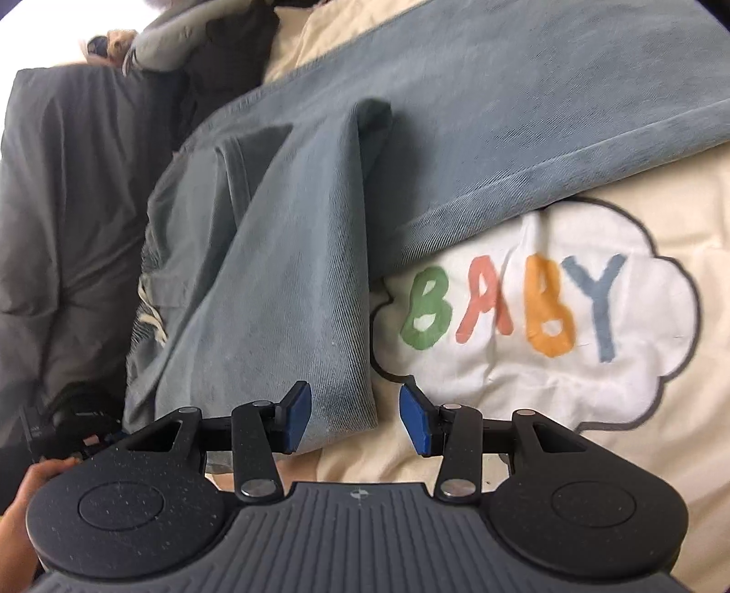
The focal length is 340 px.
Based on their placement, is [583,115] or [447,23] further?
[447,23]

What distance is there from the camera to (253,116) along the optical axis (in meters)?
0.362

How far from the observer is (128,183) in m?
0.466

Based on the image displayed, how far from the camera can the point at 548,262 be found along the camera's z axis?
146 mm

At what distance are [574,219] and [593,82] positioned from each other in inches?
3.86

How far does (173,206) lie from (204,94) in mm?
179

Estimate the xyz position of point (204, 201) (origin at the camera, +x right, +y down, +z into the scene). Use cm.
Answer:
(-19.7, -13.6, 38.8)

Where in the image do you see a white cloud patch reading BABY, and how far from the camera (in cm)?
[524,314], 14.7 cm

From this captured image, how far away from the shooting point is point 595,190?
0.432ft

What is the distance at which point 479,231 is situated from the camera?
0.556 ft

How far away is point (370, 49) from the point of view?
0.273 metres

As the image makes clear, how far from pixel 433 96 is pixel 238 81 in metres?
0.307

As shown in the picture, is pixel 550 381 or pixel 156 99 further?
pixel 156 99

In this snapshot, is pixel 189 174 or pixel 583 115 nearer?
pixel 583 115

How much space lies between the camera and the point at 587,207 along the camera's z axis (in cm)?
13.4

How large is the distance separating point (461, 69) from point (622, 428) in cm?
24.8

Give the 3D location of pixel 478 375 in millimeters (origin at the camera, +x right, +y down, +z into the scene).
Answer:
(58, 32, 158)

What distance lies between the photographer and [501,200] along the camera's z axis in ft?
0.529
